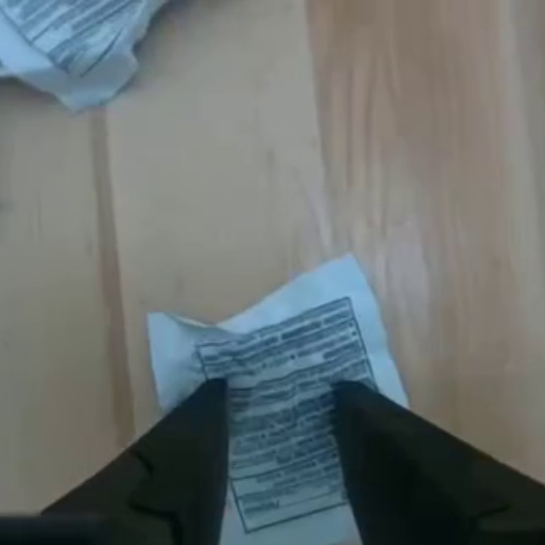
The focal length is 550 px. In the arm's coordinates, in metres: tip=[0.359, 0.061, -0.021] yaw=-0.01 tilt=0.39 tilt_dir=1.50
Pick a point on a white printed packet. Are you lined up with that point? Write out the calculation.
White printed packet: pixel (304, 342)
Spot straight below the gripper: (283, 401)
Offset right in the picture ≈ 0.002 m
Offset up in the picture ≈ 0.012 m
Picture right, in the arm's axes = (cos(yaw), sin(yaw)) = (cos(-0.01), sin(-0.01)) = (1.000, -0.010)
Picture up, in the arm's axes = (-sin(yaw), cos(yaw)) = (0.010, 1.000)
Move = offset right × picture right + offset up × picture up = 0.002 × (1.000, -0.010) + 0.012 × (0.010, 1.000) = (0.002, 0.012) m
Goal = tip + move = (0.359, 0.061) + (0.002, 0.012) = (0.361, 0.073) m
Distance to move = √(0.002² + 0.012²) = 0.012 m
Lined up (within 0.02 m)? 0.012 < 0.02, so yes
